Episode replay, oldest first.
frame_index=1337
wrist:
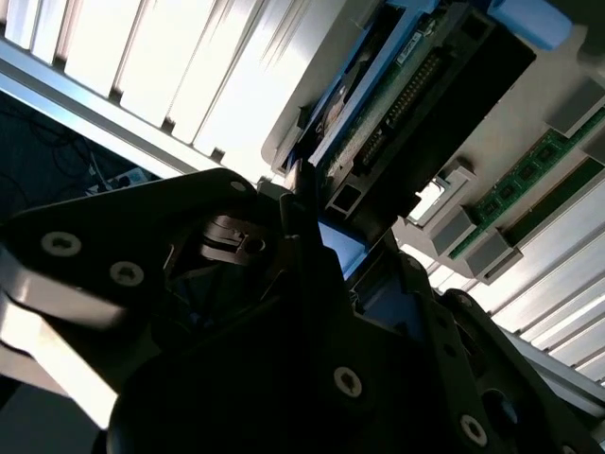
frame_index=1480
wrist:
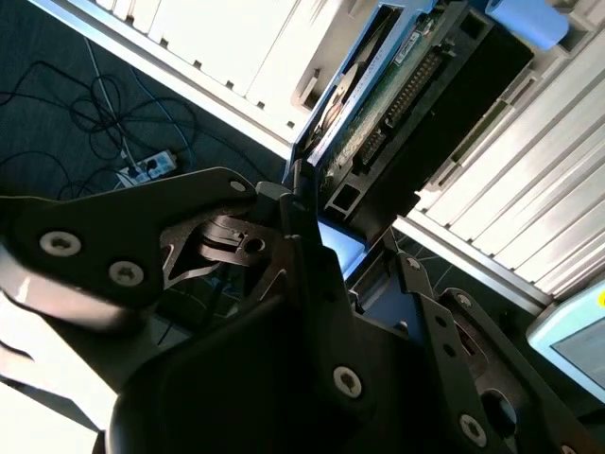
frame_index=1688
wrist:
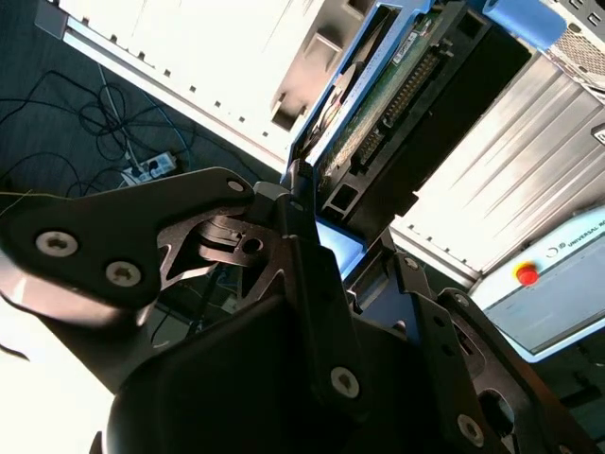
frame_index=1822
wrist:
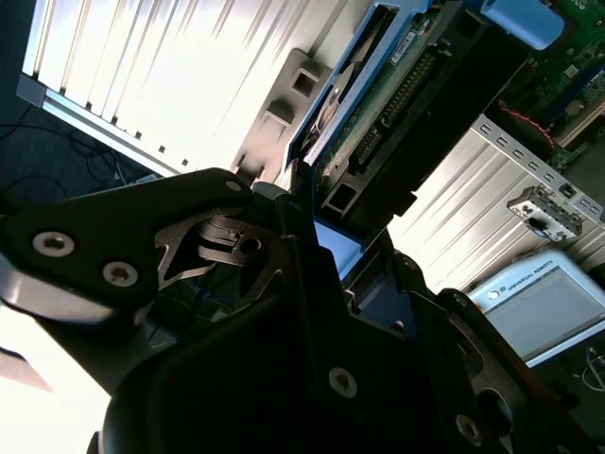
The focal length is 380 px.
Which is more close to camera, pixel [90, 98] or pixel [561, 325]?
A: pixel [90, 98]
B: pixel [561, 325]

A

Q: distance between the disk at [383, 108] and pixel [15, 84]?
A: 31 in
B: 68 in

B

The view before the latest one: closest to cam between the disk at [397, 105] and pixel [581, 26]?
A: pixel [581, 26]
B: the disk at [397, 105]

B

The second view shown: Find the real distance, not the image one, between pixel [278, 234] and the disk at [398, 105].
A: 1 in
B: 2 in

B

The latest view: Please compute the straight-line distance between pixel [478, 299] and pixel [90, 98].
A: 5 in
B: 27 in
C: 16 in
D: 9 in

B

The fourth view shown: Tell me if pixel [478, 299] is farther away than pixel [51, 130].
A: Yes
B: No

B

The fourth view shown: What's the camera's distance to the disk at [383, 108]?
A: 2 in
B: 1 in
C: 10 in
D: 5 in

D

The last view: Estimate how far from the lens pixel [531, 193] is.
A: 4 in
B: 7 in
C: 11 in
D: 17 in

D

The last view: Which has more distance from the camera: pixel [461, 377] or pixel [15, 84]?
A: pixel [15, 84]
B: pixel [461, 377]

A

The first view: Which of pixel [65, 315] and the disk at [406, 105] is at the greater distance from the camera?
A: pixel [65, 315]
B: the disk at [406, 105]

B

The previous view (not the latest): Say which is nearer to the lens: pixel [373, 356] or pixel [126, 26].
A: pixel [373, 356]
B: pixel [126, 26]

A

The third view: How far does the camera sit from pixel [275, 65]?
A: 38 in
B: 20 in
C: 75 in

B

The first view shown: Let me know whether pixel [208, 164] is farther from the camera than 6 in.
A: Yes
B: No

A

